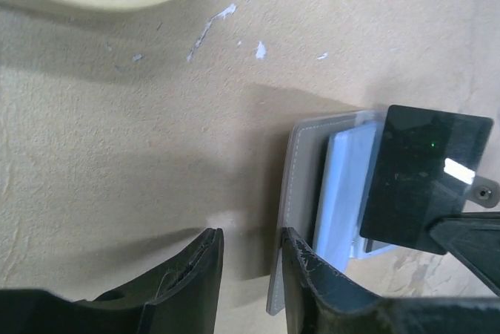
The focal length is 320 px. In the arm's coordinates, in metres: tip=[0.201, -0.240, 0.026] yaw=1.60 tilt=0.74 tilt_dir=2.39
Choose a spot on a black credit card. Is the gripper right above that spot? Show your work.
Black credit card: pixel (424, 178)
Going straight down, the gripper lands at: (232, 219)
Offset right in the image: about 0.103 m
Offset up in the image: about 0.015 m
Image right, in the arm's axes = (cos(yaw), sin(yaw)) = (cos(1.60), sin(1.60)) = (-0.029, 1.000)
Image up, in the arm's axes = (-sin(yaw), cos(yaw)) = (-1.000, -0.029)
Move = offset right * image right + offset up * image up = 0.103 * (-0.029, 1.000) + 0.015 * (-1.000, -0.029) = (-0.018, 0.103) m
Target = tip + move = (0.201, -0.240) + (-0.018, 0.103) = (0.183, -0.137) m
Distance to move = sqrt((-0.018)^2 + 0.103^2) = 0.105 m
Lined up (within 0.02 m)? 0.105 >= 0.02, so no
